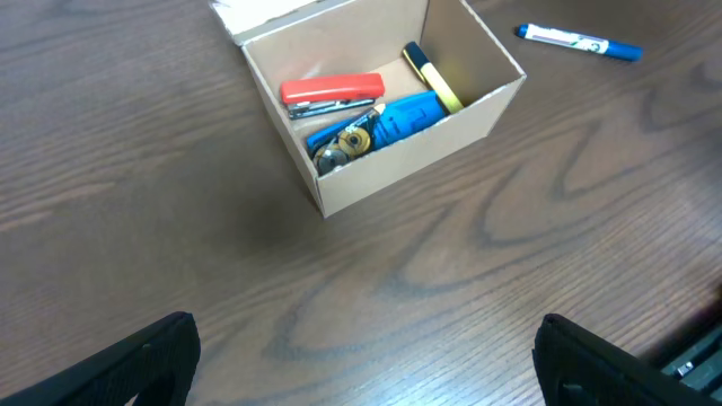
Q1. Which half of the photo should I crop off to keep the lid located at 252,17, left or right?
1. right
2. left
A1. 1. right

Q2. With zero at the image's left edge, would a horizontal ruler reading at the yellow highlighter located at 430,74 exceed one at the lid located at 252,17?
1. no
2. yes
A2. 2. yes

